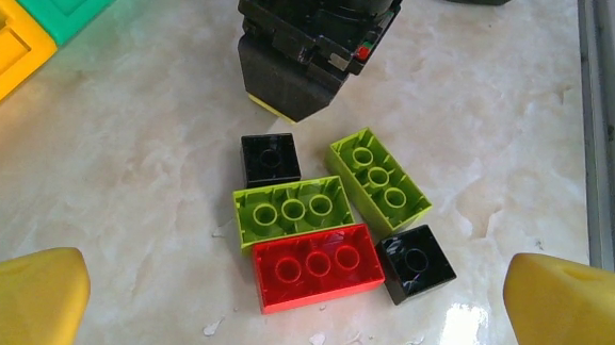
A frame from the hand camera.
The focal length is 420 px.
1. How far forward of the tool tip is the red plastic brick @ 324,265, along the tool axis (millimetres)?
94
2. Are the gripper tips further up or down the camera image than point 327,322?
up
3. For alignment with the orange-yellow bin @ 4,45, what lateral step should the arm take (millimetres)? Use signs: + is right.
-173
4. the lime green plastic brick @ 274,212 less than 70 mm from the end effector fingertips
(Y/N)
N
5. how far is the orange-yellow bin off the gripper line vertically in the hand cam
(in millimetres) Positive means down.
-4
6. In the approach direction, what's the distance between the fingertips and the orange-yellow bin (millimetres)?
170
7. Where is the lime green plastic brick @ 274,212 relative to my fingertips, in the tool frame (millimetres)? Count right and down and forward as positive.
(-12, 74, 116)
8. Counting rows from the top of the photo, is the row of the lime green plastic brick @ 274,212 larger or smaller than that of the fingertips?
smaller
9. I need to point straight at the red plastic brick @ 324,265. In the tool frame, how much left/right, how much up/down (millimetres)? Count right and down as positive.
(15, 92)
